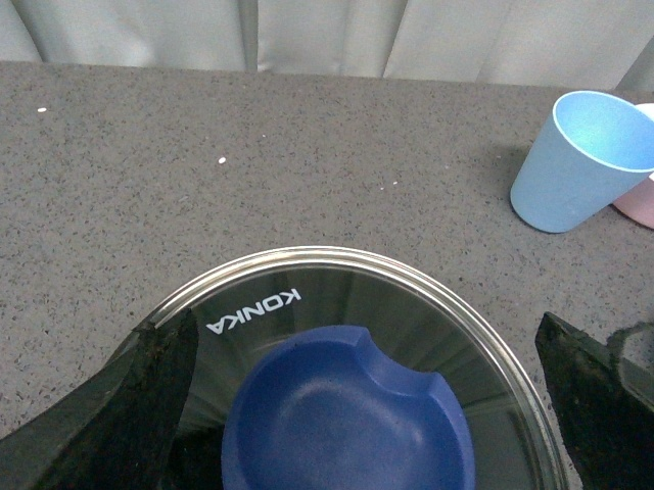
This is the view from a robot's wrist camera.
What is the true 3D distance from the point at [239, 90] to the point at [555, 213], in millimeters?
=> 282 millimeters
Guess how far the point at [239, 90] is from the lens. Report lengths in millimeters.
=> 369 millimeters
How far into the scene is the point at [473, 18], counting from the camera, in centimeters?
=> 35.2 centimeters
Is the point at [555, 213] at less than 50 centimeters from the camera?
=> Yes
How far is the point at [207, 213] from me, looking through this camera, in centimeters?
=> 29.1 centimeters
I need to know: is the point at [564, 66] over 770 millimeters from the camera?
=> No
